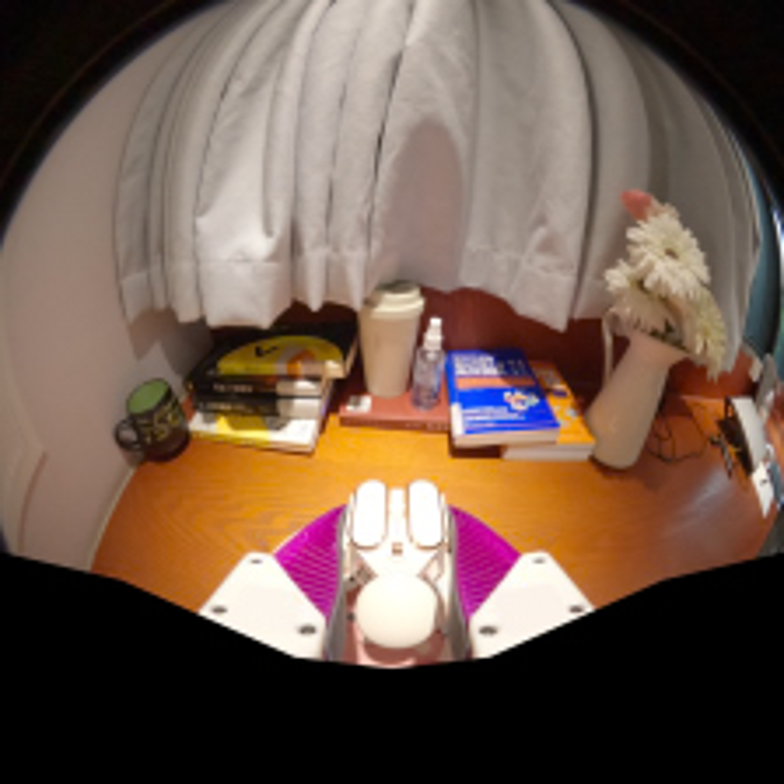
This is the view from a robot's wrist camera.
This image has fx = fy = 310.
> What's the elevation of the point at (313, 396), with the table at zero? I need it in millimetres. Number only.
62
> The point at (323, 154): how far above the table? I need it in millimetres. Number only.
366
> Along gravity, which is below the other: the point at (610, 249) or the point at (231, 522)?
point at (231, 522)
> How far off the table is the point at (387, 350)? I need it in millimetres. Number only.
112
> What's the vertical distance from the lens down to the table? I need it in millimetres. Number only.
318
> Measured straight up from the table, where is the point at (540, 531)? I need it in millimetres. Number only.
0
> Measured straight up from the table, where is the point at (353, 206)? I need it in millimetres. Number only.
305
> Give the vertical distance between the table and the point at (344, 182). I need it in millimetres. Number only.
333
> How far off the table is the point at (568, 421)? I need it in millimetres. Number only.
40
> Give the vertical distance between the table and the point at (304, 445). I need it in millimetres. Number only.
20
